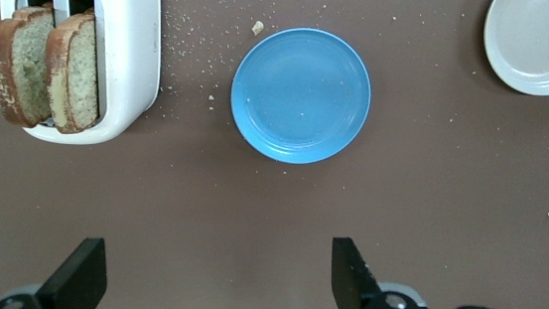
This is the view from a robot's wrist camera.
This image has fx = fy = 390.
Report the distance the blue plate near 302,90 lies ahead of the fingertips along the gripper's heading. Give it in cm. ~40.0cm
Relative to where the hand is now, is the blue plate near 302,90 left or right? right
up/down in my cam frame to face the blue plate near 302,90 up
